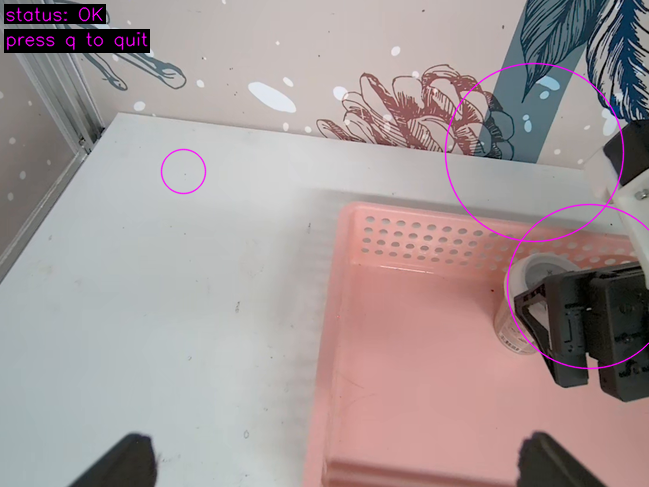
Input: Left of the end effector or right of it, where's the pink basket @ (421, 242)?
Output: Right
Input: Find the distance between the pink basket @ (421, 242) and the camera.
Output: 15.4 in
